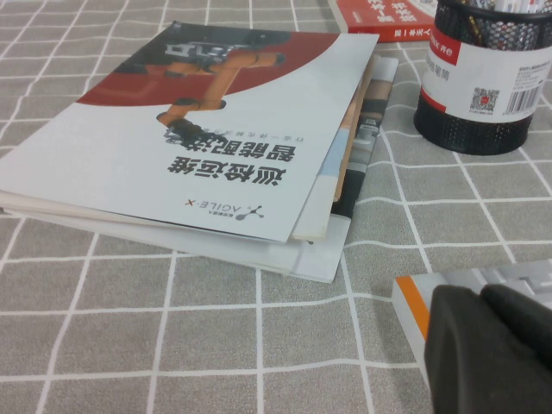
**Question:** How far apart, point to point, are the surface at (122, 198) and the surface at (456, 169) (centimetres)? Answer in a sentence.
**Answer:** The distance is about 22.5 cm.

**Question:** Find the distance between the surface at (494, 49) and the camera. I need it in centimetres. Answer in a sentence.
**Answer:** I'd estimate 32.6 cm.

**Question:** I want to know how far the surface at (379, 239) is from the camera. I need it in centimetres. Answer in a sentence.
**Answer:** That's 31.1 cm.

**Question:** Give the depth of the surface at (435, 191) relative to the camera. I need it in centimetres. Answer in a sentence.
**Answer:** Its depth is about 34.6 cm.

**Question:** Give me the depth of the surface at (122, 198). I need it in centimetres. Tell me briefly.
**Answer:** Maybe 32.4 cm.

